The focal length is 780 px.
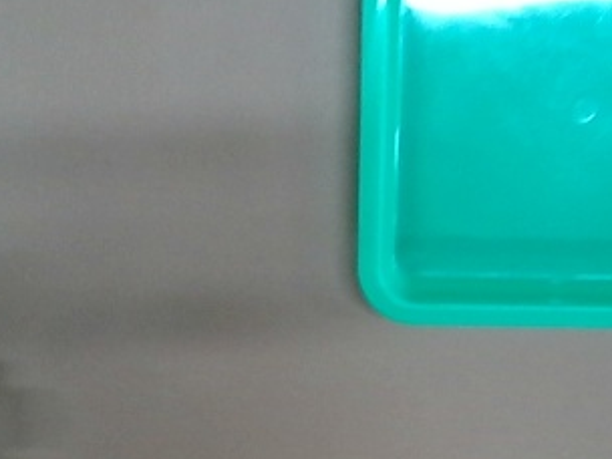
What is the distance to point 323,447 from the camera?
52.6cm

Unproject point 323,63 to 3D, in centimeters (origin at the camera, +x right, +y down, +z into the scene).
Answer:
(1.1, -9.8, 47.4)

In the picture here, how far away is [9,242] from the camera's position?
1.672ft

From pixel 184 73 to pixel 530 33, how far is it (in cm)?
20.6

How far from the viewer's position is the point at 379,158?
0.46 meters

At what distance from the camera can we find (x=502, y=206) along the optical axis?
1.591ft

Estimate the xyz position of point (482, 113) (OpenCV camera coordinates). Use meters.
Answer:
(0.107, -0.070, 0.474)

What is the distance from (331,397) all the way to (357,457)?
0.05 metres

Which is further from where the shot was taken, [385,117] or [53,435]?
[53,435]

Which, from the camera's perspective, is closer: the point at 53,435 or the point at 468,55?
the point at 468,55

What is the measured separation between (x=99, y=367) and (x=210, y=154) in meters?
0.16

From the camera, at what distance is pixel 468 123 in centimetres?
47.6

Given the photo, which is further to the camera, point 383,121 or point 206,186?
point 206,186

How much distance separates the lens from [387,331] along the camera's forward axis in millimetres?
505

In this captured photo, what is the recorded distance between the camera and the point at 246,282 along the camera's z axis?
1.657ft

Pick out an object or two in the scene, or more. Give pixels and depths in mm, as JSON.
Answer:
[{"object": "tray", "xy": [383, 119], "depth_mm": 456}]

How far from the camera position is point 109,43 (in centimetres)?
48.0

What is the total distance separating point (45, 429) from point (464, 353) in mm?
290
